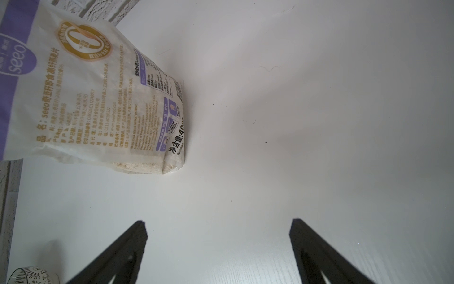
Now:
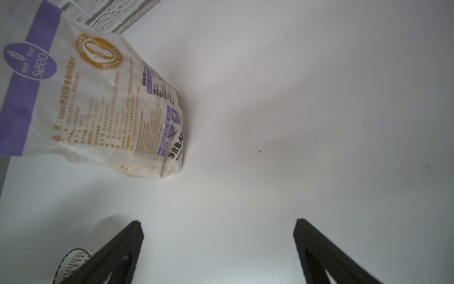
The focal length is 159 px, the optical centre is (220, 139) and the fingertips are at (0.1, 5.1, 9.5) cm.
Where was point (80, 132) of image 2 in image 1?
[67, 131]
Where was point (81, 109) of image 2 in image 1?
[68, 106]
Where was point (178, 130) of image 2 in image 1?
[177, 123]
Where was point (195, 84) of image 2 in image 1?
[195, 71]
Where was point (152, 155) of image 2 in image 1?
[150, 151]
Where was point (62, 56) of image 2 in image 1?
[42, 47]
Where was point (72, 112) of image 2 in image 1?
[58, 109]
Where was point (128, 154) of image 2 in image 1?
[123, 152]
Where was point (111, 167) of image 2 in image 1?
[108, 165]
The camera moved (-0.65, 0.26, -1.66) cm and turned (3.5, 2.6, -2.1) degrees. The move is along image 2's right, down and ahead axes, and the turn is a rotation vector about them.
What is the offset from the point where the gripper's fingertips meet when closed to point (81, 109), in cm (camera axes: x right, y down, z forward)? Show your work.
Match in image 1: (68, 106)
Lens distortion: small
Corrected for the turn = (68, 106) rotated by (-3.5, -2.6, 2.1) degrees = (57, 109)
Shift in x = 57 - 81 = -24 px
Pixels from centre = 57 - 220 = -163 px
Depth = (focal length * move right - pixels from centre * move ahead) / shift = (159 * (-0.65) - (-163) * (-1.66)) / (-24) = (-103.35 - 270.58) / (-24) = -373.93 / (-24) = 15.6 cm
Right of the camera ~ -13.6 cm
Down from the camera ~ -2.7 cm
From the fingertips = (right, down, depth) - fingertips = (-13.6, -2.7, 15.6) - (0.1, 5.1, 9.5) = (-13.7, -7.8, 6.1) cm
Would the fingertips close on that exact spot? no
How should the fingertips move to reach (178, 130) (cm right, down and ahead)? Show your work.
Match in image 1: (177, 123)
Lens distortion: small
Corrected for the turn = (177, 123) rotated by (-3.5, -2.6, 2.1) degrees = (170, 131)
Shift in x = 170 - 178 = -8 px, too small to triangulate
Estimated depth ~ 24.8 cm
Right of the camera = (x - centre x) * depth / focal length = (178 - 220) * 24.8 / 159 = -6.6 cm
Down from the camera = (y - centre y) * depth / focal length = (130 - 139) * 24.8 / 159 = -1.4 cm
From the fingertips = (right, down, depth) - fingertips = (-6.6, -1.4, 24.8) - (0.1, 5.1, 9.5) = (-6.7, -6.5, 15.3) cm
Would the fingertips close on that exact spot? no
